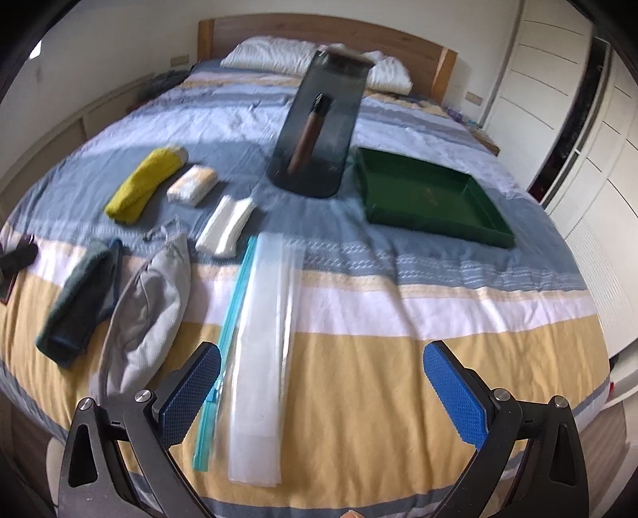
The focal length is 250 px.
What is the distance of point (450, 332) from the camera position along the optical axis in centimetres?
25.7

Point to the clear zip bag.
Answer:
(261, 355)

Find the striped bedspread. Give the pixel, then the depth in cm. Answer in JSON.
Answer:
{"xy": [399, 319], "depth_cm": 25.7}

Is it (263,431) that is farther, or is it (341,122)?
(341,122)

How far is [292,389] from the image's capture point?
0.20m

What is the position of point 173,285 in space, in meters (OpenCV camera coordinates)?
(-0.150, 0.013, 0.213)

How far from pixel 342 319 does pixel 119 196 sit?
0.34 meters

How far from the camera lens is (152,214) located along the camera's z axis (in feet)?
0.96

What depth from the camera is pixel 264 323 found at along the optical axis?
226mm

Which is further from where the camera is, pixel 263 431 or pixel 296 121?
pixel 296 121

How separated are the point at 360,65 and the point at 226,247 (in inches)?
11.13

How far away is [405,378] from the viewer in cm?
21.7

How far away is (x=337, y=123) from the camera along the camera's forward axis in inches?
11.40

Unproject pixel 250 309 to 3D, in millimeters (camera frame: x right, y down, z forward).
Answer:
(-72, 36, 234)

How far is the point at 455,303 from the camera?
28.4 centimetres

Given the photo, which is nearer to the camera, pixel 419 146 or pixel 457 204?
pixel 457 204

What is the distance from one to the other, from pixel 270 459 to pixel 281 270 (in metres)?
0.18

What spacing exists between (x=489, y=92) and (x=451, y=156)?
5.426 feet

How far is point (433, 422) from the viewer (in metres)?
0.19
